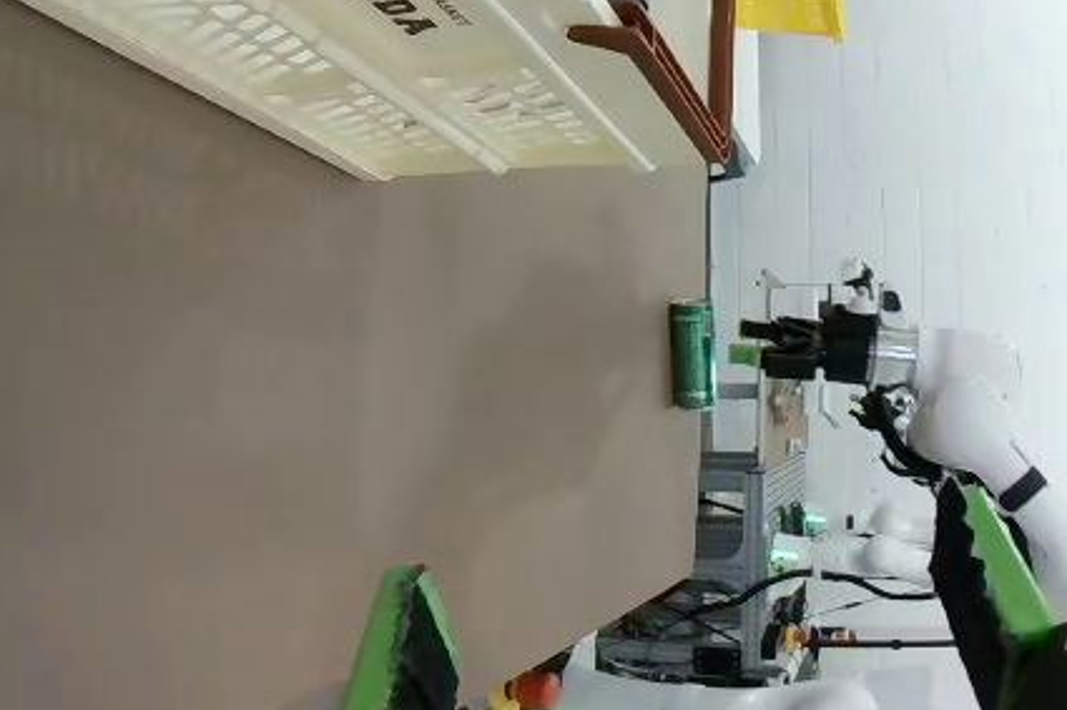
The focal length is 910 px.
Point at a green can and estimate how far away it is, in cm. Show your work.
Pixel: (689, 317)
Edge pixels: (691, 301), (696, 409)
Size in pixels = √((696 − 691)² + (409 − 301)²) = 108 px
Actual size ≈ 13.6 cm
Distance from the camera = focal length × actual size / size in pixels = 910 × 13.6 / 108 = 114.6 cm
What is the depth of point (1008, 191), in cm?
412.7
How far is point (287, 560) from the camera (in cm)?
41.6
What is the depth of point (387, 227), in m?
0.51
